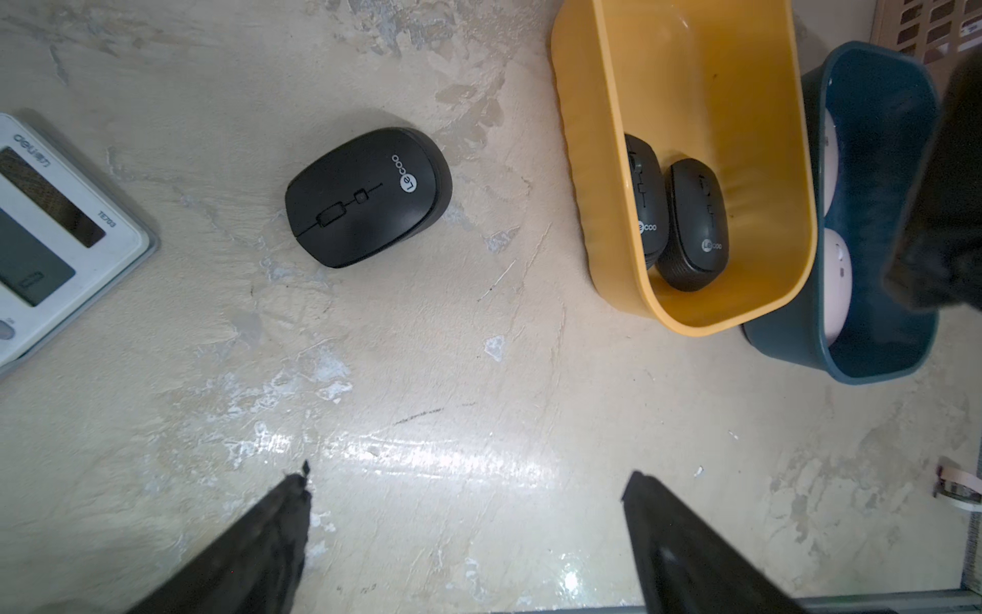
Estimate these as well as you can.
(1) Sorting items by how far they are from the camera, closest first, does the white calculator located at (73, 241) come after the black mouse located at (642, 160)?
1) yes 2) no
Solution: 2
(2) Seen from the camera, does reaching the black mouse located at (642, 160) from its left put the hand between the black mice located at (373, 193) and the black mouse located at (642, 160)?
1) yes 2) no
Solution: 1
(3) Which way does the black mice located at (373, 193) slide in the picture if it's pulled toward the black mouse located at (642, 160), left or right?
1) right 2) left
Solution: 1
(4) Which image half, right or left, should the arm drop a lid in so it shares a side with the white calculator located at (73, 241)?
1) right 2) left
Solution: 2
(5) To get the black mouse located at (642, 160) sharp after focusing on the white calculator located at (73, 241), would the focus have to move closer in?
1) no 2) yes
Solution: 1
